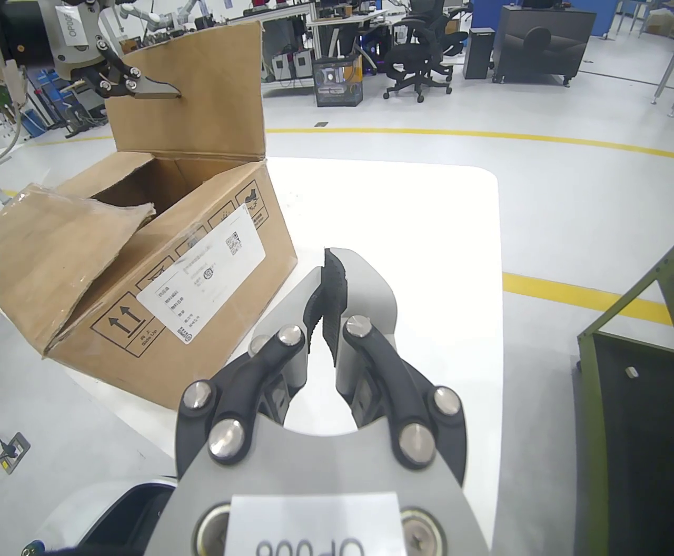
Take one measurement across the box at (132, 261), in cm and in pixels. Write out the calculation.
Physical span ≈ 25.8 cm
Edges: (54, 359), (260, 104)
Span in pixels = √((260 - 54)² + (359 - 104)²) = 328 px
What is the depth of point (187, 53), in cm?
24.9
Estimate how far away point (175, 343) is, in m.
0.22
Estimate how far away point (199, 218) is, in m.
0.21
